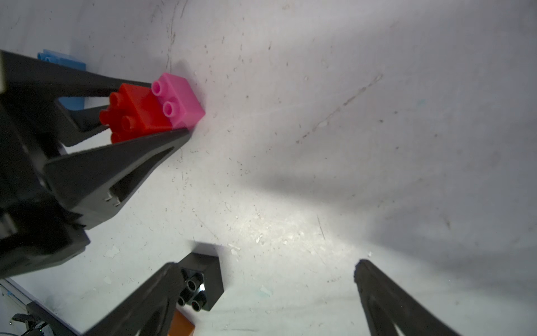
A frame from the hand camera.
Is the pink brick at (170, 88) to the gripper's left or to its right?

Left

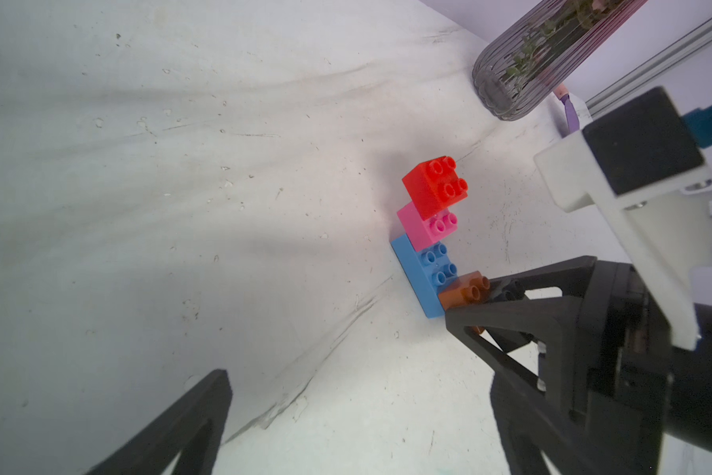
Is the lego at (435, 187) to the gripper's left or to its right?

Right

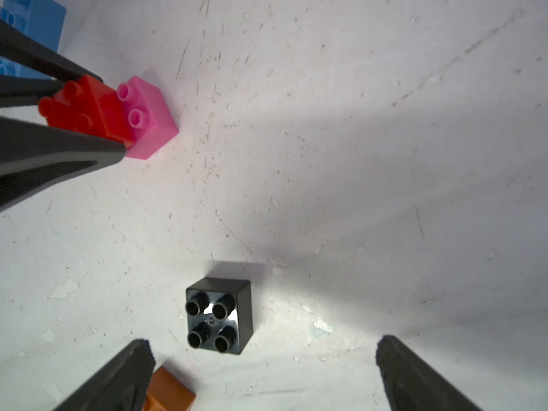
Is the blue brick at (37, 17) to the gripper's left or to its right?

Left

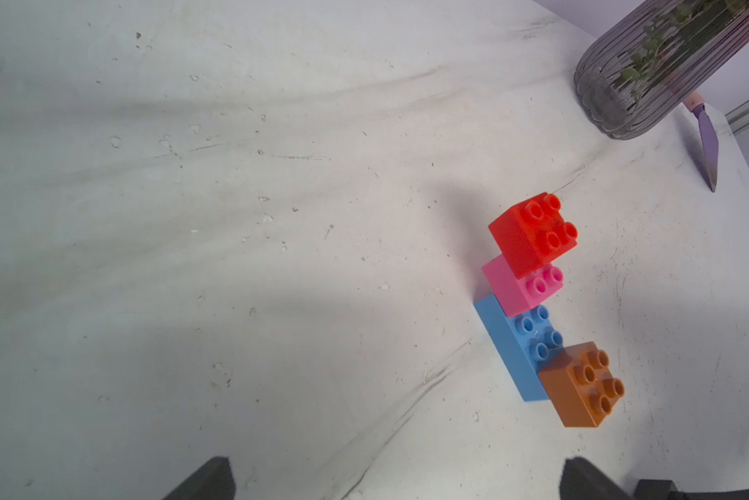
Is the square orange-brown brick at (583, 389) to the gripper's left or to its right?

Right

